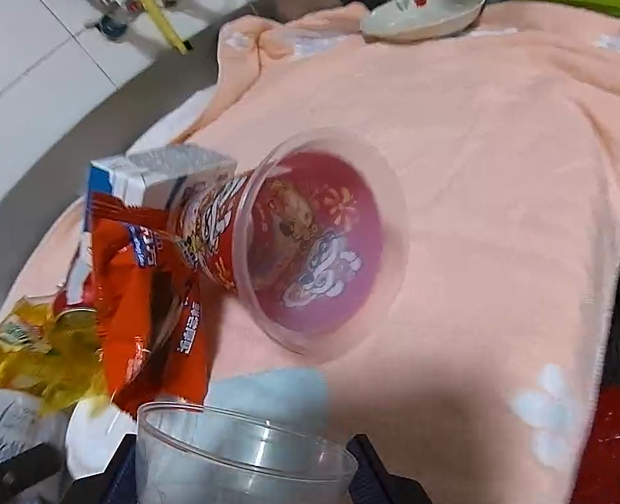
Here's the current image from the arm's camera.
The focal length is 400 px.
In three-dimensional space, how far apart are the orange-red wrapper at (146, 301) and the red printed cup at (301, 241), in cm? approx 8.6 centimeters
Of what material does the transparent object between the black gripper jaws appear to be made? It appears to be made of clear plastic.
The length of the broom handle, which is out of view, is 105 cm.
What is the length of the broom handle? The length of the broom handle is 105 cm.
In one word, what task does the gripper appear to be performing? Stacking
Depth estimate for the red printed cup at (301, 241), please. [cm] The camera is 20.6 centimeters from the red printed cup at (301, 241).
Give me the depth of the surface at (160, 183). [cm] It's 19.6 centimeters away.
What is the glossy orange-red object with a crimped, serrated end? It is a sealed packet or wrapper with printed lettering.
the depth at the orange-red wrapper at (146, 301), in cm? Approximately 15.0 centimeters.
